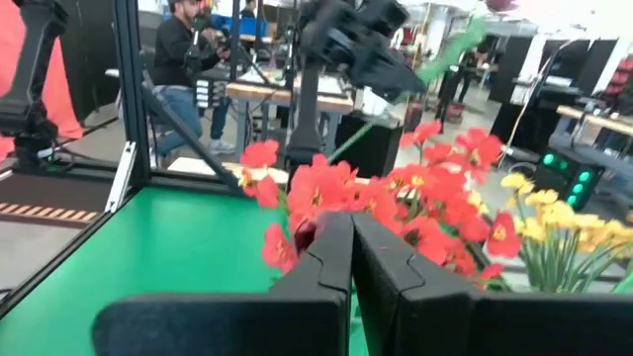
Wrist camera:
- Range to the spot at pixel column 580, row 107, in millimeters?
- 3128 millimeters.
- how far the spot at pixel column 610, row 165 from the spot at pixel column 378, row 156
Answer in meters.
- 1.981 meters.
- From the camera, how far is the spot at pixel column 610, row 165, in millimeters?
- 2687 millimeters.
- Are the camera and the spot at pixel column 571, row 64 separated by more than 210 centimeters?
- Yes.
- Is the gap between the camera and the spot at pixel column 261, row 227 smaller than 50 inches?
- Yes.
